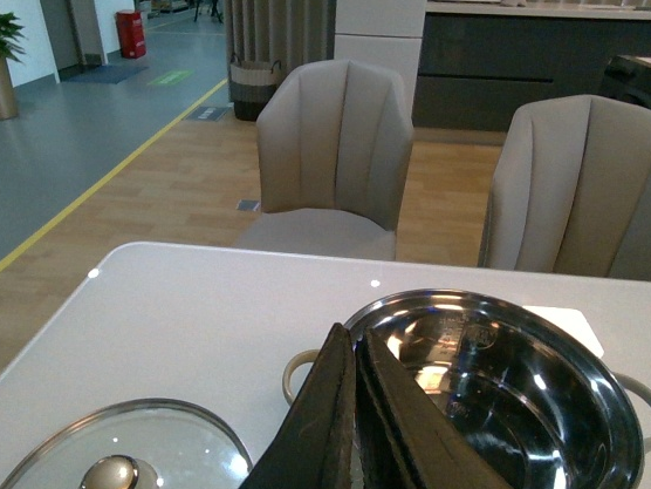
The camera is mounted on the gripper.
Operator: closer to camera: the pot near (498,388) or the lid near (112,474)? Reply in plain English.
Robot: The lid.
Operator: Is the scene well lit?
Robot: Yes, the scene is well lit, with bright reflections on the shiny metal.
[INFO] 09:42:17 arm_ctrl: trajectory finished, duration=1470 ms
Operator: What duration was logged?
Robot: The logged duration was 1470 ms.
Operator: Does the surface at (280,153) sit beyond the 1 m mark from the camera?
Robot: yep
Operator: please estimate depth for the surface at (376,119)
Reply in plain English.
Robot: About 1.306 m.
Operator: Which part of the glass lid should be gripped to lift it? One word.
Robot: Knob
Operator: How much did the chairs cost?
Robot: I can't tell the price of the chairs from a photo.
